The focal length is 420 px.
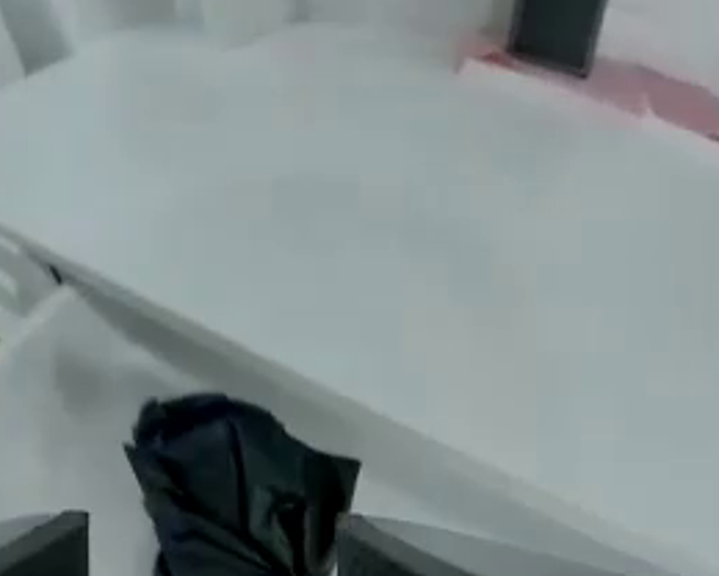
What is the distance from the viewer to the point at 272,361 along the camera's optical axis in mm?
173

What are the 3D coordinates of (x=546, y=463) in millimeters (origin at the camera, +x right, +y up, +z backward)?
(74, -65, -156)

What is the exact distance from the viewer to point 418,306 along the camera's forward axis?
0.204m

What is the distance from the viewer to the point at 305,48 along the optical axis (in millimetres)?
484

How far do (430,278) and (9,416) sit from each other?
10.93 inches

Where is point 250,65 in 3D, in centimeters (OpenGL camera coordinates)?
(-11.2, 25.6, -43.7)

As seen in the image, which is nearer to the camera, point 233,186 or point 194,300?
point 194,300

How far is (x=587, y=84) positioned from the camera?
0.407m

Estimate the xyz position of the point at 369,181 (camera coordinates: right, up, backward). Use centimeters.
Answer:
(0.8, 6.9, -27.5)

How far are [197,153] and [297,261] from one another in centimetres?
14.2

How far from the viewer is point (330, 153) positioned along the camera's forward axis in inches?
11.68

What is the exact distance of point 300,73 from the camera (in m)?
0.417

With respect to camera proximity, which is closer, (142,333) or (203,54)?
(142,333)

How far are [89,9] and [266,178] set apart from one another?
54.8 centimetres

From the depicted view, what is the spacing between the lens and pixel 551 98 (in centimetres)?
39.9

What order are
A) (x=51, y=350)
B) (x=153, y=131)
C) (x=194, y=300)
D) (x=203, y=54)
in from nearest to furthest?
1. (x=194, y=300)
2. (x=51, y=350)
3. (x=153, y=131)
4. (x=203, y=54)

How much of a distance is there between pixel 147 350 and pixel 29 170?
0.608ft

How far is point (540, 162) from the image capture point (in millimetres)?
315

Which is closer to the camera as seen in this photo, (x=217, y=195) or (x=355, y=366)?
(x=355, y=366)

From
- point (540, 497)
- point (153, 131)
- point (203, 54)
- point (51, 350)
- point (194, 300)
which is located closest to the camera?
point (540, 497)

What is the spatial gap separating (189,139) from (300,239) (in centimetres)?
15.5

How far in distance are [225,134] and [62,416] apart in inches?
10.07

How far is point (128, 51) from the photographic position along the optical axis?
49.8cm
